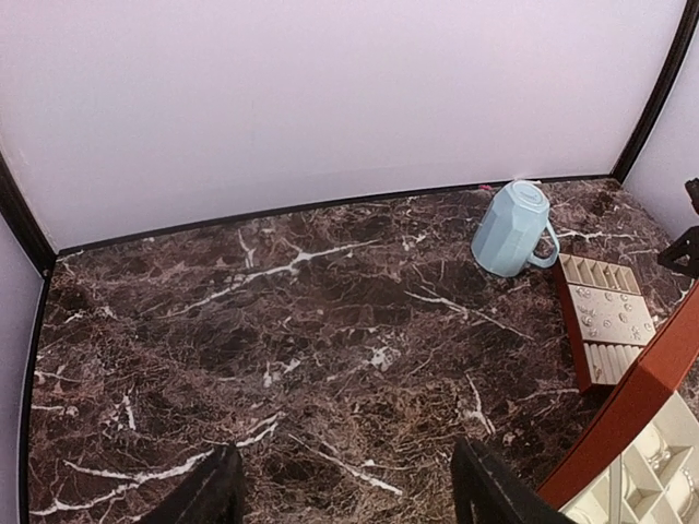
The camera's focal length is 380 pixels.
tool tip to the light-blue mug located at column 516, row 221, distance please Close to 15.4 inches.
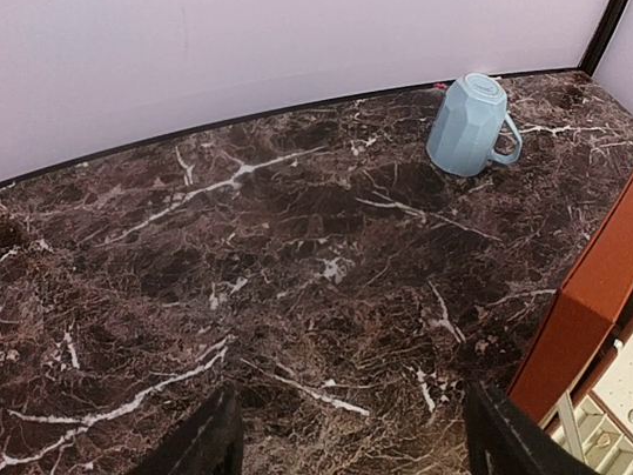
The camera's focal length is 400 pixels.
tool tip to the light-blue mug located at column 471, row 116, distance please Close to 15.3 inches.
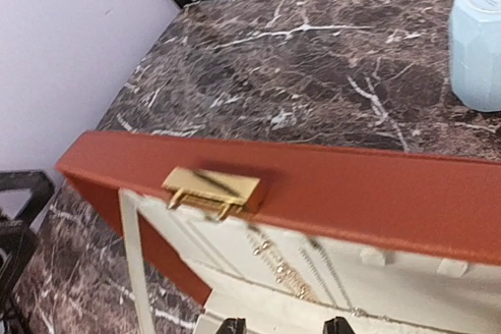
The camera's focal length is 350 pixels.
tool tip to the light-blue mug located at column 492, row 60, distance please Close to 10.5 inches.
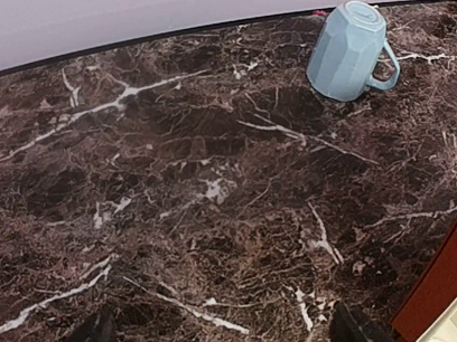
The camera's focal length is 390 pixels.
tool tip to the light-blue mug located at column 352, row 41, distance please Close to 15.1 inches.
